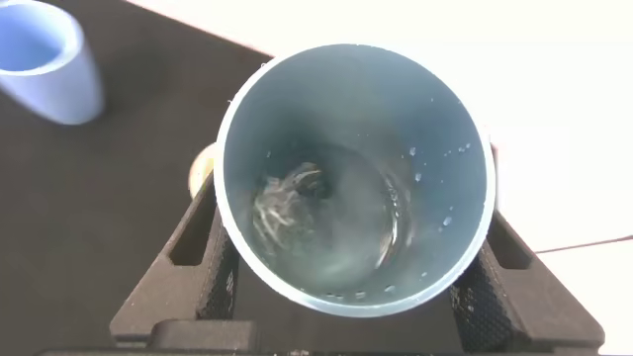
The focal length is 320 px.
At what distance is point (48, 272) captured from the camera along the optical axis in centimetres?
29.7

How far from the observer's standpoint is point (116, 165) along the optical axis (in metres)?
0.347

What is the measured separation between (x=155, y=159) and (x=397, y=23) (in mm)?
342

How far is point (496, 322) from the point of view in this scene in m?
0.079

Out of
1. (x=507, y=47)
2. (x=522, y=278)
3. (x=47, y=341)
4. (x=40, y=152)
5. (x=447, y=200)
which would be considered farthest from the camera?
(x=507, y=47)

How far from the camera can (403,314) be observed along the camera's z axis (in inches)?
14.57

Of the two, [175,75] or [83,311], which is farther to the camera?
[175,75]

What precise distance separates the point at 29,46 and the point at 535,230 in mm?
679

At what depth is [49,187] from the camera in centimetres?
32.3

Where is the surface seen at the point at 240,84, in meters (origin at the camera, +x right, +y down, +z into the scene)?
(-0.097, -0.129, 0.426)

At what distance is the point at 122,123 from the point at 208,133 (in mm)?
95

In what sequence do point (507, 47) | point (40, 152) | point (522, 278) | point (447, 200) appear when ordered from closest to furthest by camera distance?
point (522, 278) < point (447, 200) < point (40, 152) < point (507, 47)

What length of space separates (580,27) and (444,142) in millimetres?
397

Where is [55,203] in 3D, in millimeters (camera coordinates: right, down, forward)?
(-259, 22, 319)

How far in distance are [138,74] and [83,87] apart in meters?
0.094

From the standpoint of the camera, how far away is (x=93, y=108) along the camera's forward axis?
34.3cm

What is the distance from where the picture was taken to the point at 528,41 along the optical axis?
0.384 m

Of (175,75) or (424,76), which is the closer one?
(424,76)

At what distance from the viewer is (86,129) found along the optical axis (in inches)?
13.89

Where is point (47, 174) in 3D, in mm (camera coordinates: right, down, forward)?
(-274, -7, 327)

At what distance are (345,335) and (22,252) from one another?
32.7 centimetres

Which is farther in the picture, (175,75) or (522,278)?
(175,75)

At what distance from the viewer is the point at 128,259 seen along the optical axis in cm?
31.9
